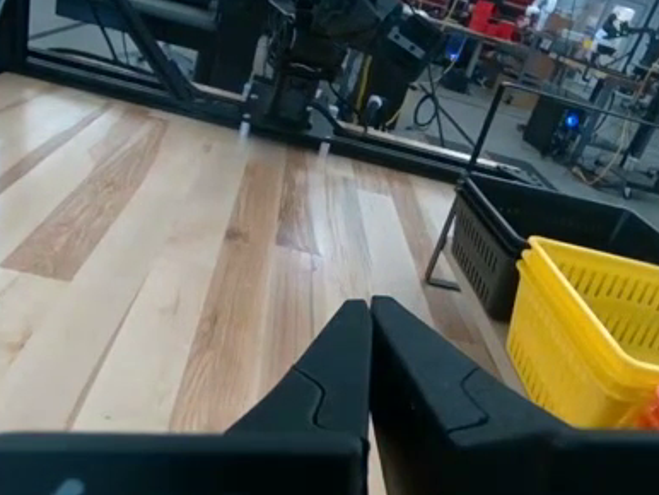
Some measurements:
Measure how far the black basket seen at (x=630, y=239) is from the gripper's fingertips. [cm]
The black basket seen at (x=630, y=239) is 41.0 cm away.
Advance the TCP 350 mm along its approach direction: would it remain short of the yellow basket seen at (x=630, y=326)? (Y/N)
N
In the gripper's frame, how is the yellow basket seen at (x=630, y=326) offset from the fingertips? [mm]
In the end effector's own frame, reaching the yellow basket seen at (x=630, y=326) takes a move of 187 mm right, 121 mm down and 204 mm forward.
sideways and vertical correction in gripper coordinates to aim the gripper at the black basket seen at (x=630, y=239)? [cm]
In the gripper's frame, pointing the fingers straight at the black basket seen at (x=630, y=239) calls for a shift of 24.3 cm right and 10.5 cm down.
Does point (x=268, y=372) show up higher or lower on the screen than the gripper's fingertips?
In the photo, point (x=268, y=372) appears lower than the gripper's fingertips.
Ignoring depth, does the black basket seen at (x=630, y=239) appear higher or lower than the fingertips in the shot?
The black basket seen at (x=630, y=239) is higher in the shot.
